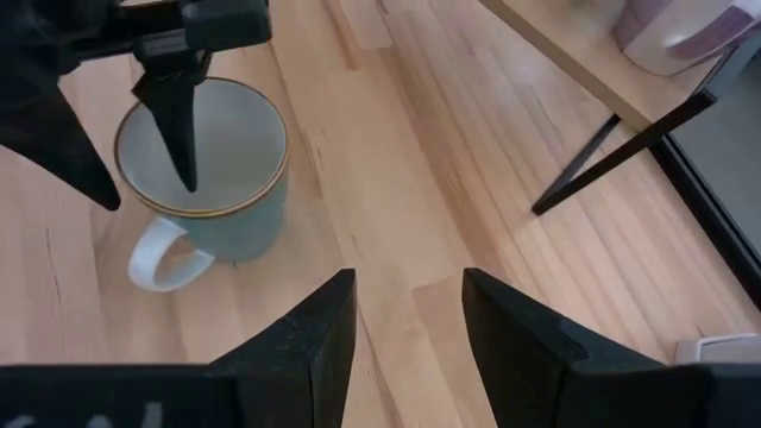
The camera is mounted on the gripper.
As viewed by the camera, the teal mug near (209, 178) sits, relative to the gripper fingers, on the left.
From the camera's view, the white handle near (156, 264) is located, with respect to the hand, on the left.
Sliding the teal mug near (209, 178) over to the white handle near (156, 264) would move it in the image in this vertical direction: down.
